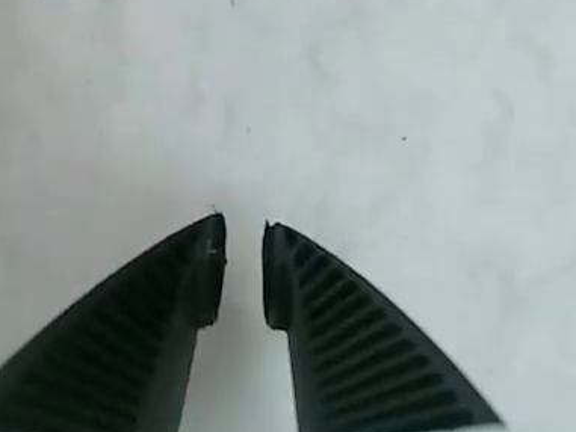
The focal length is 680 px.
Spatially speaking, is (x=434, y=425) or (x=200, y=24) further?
(x=200, y=24)

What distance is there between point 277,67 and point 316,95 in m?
0.012

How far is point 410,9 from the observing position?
0.528ft

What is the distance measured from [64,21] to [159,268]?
0.072 meters

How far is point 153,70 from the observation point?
15.8 centimetres

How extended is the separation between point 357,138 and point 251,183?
27mm

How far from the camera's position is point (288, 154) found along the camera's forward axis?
0.160 meters

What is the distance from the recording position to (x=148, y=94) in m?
0.158

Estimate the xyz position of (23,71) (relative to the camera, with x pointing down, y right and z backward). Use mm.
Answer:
(-34, -62, -156)

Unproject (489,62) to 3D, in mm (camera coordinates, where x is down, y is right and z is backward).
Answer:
(-37, 48, -162)

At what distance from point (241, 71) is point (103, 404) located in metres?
0.090

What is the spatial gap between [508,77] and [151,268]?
98mm

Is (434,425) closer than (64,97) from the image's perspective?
Yes

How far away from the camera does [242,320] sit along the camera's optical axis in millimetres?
160

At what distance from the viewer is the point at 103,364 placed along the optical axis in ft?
0.327

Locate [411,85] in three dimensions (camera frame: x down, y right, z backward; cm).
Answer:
(-3.1, 3.0, -16.2)

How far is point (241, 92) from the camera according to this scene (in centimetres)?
15.9

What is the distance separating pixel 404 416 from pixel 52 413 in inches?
1.80

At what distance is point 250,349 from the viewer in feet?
0.529

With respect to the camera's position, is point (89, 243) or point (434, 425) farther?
point (89, 243)

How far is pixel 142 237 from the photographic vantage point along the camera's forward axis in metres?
0.159
